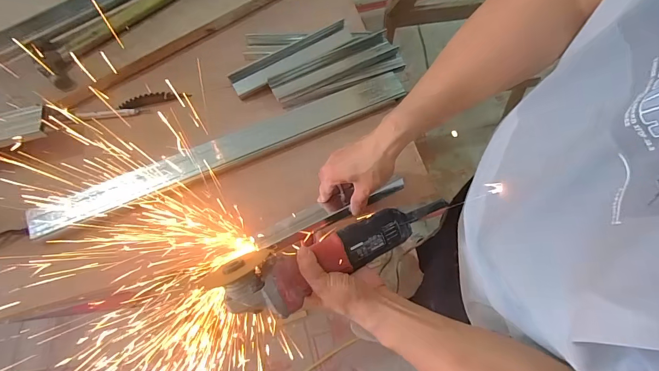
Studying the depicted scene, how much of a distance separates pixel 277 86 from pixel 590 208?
490 mm

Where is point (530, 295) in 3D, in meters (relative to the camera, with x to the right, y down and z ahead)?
(0.174, 0.095, 0.301)

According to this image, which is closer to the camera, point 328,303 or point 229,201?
point 328,303

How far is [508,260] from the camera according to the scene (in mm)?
332

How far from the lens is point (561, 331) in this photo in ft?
0.85

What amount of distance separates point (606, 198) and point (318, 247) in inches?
12.65

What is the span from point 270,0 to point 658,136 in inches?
26.01

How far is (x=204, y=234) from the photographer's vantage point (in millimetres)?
517

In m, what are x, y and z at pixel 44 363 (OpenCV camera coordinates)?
(-0.910, 0.567, 1.111)

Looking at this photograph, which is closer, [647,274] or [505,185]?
[647,274]

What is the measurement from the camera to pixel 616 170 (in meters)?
0.22

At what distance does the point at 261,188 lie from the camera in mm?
547

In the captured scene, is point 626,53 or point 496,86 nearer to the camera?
point 626,53

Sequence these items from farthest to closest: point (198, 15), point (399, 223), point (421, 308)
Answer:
point (198, 15) → point (399, 223) → point (421, 308)

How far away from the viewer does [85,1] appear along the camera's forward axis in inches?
24.00

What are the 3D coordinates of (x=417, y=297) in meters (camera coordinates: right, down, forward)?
(0.176, 0.223, 0.691)

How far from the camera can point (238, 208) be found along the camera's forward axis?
1.714 feet

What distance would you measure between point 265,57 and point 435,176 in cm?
94.0

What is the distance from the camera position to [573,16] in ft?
1.06

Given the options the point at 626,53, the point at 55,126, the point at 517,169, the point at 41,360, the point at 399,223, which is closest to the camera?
the point at 626,53

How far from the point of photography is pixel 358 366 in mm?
1140

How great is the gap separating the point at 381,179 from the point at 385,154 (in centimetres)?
3.5

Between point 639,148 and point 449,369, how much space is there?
0.825 feet
